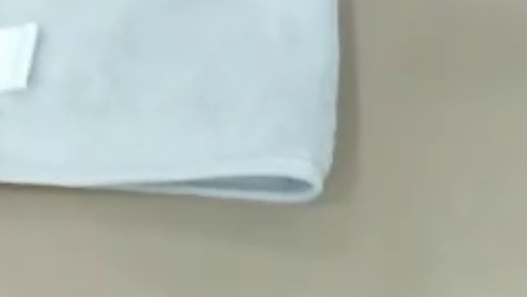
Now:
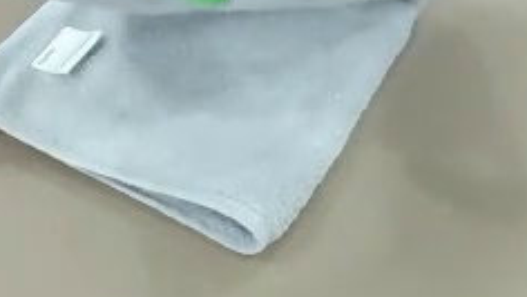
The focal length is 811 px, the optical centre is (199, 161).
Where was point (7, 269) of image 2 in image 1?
[9, 164]
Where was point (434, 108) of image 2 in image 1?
out of view
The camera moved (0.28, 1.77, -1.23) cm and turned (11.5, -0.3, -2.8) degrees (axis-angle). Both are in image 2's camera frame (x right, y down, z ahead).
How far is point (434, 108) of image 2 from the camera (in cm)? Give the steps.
In image 1: out of view, so can't triangulate
Depth by eye ~ 38.7 cm
